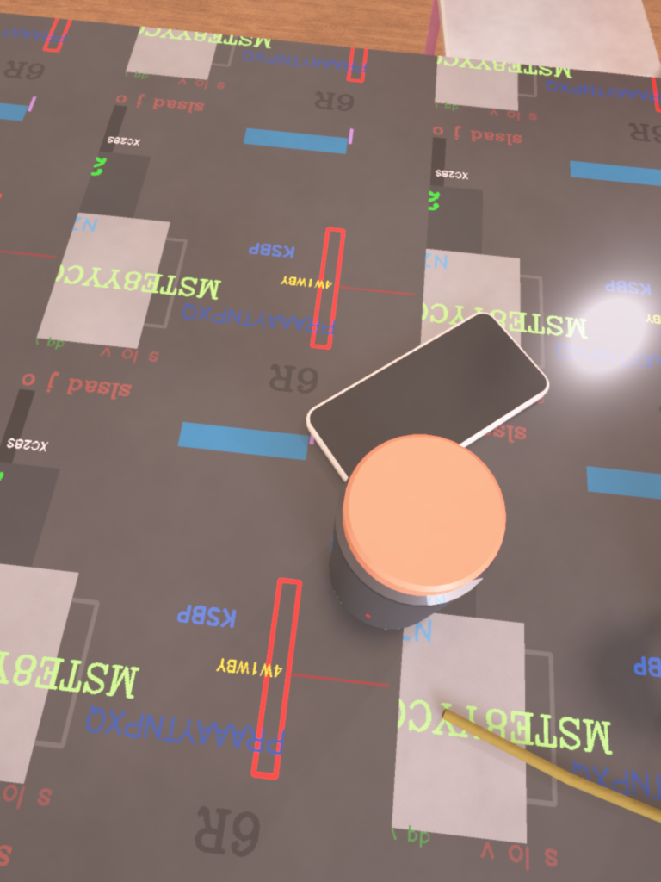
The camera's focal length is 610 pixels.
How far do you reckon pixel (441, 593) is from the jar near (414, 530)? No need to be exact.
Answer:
Going straight from pixel (441, 593) to the jar near (414, 530) covers 1 inch.
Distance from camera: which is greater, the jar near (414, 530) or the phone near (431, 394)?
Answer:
Between the jar near (414, 530) and the phone near (431, 394), the more distant from the lens is the phone.
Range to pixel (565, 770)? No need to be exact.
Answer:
The camera sees pixel (565, 770) at a depth of 13 inches.
